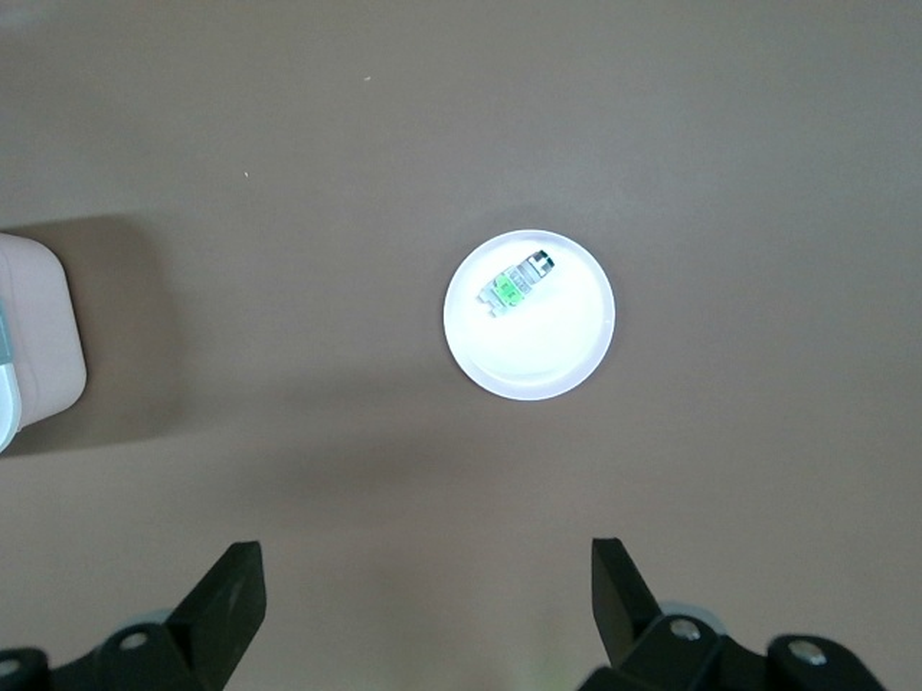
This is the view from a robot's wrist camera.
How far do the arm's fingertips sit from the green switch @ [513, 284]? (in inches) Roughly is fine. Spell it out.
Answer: eighteen inches
